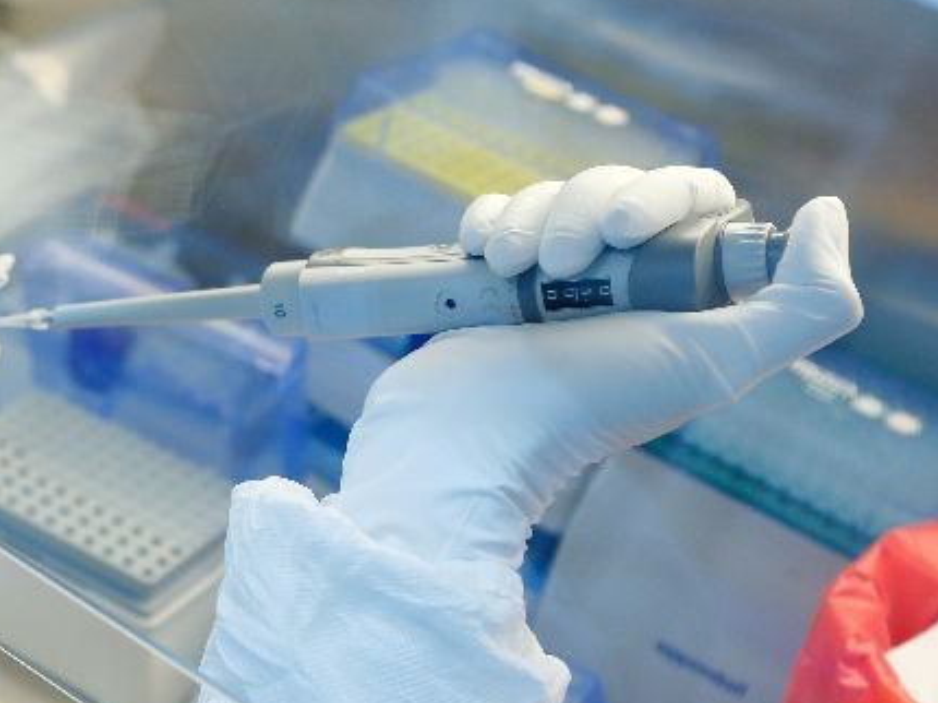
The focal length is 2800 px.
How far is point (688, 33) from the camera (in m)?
1.10
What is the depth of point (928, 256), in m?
1.02
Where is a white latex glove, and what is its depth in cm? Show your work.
Location: (572, 376)
Edges: (341, 507), (838, 201)
Apparent size = sqrt((838 - 341)**2 + (507 - 201)**2) = 584 px
True size ~ 18.4 cm
Distance from the camera = focal length * true size / apparent size = 2800 * 18.4 / 584 = 88.2 cm
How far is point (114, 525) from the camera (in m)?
1.02
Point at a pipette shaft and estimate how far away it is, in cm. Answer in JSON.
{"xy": [463, 289], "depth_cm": 89.1}
